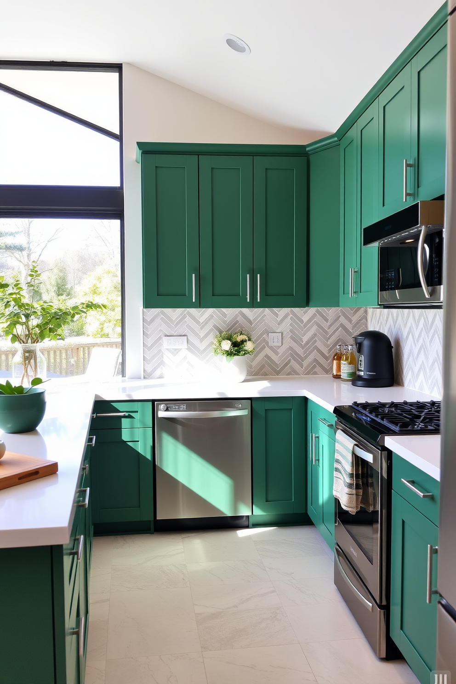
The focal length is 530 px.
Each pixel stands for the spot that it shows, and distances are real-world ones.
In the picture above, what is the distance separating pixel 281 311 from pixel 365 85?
1533 millimetres

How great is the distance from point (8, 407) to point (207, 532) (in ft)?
5.57

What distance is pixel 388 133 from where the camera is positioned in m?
2.51

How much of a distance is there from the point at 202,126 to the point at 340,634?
3.18m

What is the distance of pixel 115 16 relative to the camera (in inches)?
118

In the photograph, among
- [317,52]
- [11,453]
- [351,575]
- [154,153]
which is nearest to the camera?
[11,453]

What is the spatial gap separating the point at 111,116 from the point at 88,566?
293cm

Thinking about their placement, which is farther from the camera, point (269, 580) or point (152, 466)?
point (152, 466)

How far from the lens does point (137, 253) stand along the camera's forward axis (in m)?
3.72

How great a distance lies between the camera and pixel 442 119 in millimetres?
1944

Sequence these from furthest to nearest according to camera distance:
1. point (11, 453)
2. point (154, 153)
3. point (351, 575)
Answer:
point (154, 153) → point (351, 575) → point (11, 453)

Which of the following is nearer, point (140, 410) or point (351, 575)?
point (351, 575)

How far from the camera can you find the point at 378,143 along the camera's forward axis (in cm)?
264

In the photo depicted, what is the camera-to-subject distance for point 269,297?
3.50 meters

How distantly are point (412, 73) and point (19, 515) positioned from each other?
7.23ft

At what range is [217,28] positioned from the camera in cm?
284

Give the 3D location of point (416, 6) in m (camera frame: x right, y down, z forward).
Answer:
(0.76, -1.35, 2.14)

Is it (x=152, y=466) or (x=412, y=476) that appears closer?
(x=412, y=476)

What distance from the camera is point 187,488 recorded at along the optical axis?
3.20 meters

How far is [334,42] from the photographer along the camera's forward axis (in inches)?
104

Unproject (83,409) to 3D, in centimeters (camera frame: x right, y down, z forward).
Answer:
(-72, 33, 263)

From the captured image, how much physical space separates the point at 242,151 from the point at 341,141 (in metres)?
0.63

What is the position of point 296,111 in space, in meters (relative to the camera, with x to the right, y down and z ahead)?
(0.44, -1.48, 3.42)
